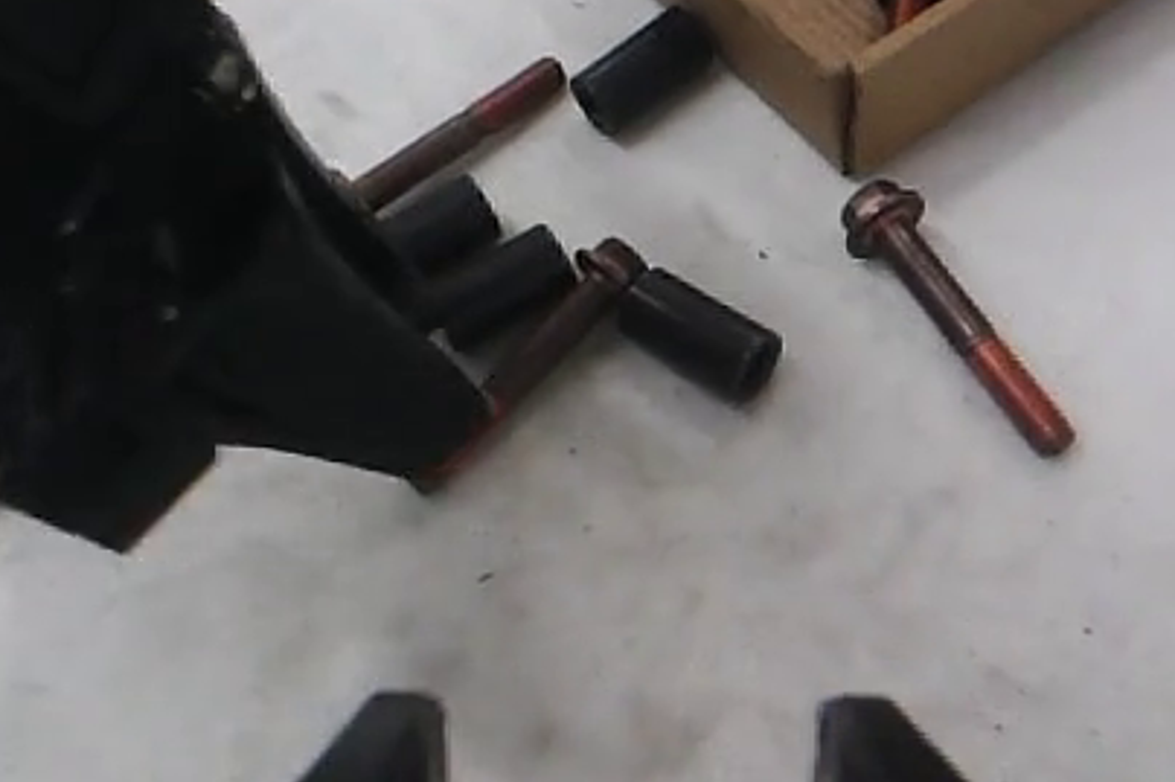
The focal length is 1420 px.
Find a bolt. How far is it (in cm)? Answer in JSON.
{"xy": [882, 219], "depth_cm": 32.4}
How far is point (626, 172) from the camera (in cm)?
35.9
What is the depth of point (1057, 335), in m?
0.319
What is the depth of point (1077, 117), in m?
0.347
